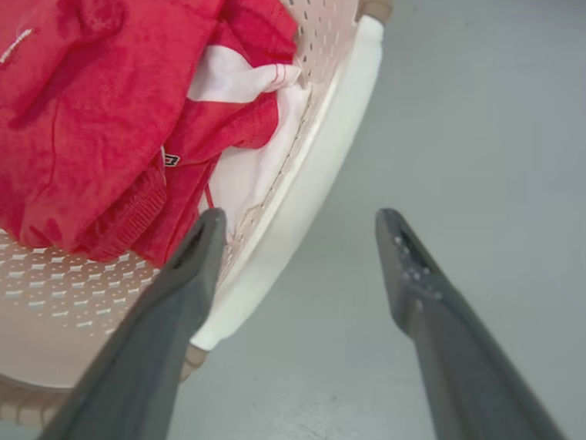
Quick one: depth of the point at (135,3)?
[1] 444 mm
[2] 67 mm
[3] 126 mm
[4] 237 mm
[4] 237 mm
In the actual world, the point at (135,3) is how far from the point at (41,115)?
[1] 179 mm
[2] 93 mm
[2] 93 mm
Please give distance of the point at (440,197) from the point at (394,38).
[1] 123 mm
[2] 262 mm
[1] 123 mm
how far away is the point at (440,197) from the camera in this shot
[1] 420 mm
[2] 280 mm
[2] 280 mm
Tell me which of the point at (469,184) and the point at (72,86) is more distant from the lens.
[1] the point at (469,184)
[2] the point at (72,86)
[1] the point at (469,184)
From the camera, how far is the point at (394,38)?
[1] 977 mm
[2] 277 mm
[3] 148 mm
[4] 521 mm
[2] 277 mm
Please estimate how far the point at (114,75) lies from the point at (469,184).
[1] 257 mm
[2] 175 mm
[1] 257 mm
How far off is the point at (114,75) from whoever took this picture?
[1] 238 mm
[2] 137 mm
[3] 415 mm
[1] 238 mm
